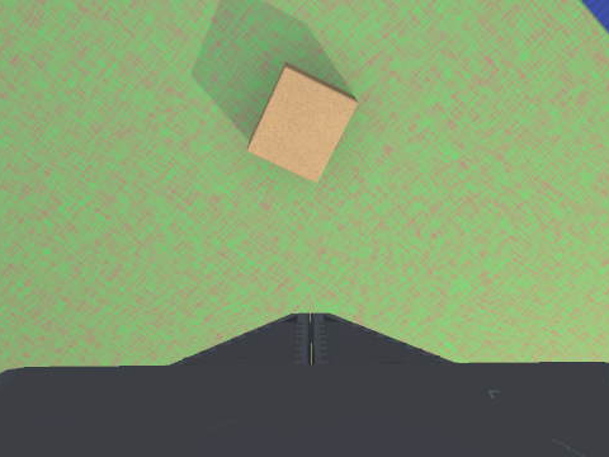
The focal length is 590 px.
How far from the camera would you say the point at 274,302 is (cm)? Round it.
=> 50
Need the closer of the point at 538,338 and the box at 301,122 to the camera.
=> box at 301,122
Say whether the point at 217,23 is located less than 89 cm from the camera that shot this. True or false?
=> true
From where this photo was taken, how far away is the point at 560,79 (cm)? Round it.
=> 43
Compute the depth of the point at 538,136 in camera coordinates. Report lengths in cm. Round it.
=> 45
I'd like the distance from the camera to the point at 98,139. Report lengths in cm. Round it.
=> 44
